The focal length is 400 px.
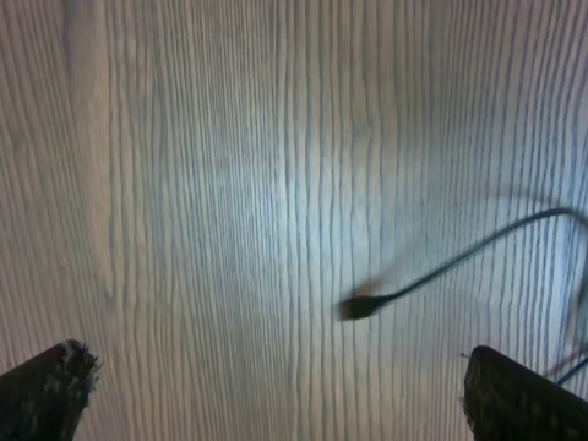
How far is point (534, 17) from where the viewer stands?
0.264 m

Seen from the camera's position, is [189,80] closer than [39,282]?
Yes

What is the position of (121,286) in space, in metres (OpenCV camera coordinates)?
(-0.152, 0.058, 0.346)

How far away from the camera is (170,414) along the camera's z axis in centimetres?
37.4

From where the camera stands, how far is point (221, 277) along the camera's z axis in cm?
33.4

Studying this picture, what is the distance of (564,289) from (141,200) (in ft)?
1.116

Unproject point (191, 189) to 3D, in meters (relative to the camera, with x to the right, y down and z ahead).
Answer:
(-0.082, -0.025, 0.318)

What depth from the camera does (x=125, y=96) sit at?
0.305 m

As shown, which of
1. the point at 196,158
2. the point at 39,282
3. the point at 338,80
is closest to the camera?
the point at 338,80

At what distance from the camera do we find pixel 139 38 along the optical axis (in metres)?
0.293

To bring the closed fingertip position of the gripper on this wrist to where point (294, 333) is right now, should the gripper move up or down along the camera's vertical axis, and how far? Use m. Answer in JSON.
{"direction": "down", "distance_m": 0.062}

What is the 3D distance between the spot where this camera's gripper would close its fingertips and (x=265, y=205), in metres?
0.225

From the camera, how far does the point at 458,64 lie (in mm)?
275

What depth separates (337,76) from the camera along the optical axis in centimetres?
28.6

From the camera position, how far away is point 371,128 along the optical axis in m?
0.292

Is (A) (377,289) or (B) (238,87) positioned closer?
(B) (238,87)

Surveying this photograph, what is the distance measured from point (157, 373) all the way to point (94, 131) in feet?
0.726

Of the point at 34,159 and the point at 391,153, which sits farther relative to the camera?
the point at 34,159

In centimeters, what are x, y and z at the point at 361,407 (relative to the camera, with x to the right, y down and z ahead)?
(6.0, 16.4, 35.1)

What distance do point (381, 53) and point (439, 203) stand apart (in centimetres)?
11.7

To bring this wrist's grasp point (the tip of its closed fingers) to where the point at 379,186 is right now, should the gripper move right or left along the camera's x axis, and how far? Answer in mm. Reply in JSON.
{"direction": "right", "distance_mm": 67}

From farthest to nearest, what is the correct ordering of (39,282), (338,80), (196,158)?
(39,282) → (196,158) → (338,80)

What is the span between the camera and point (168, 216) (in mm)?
325

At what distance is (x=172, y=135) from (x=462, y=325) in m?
0.276

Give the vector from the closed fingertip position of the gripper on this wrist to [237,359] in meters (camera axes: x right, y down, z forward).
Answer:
(-0.048, 0.089, 0.257)

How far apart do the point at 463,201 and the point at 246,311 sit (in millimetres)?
195

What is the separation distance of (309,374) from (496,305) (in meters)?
0.164
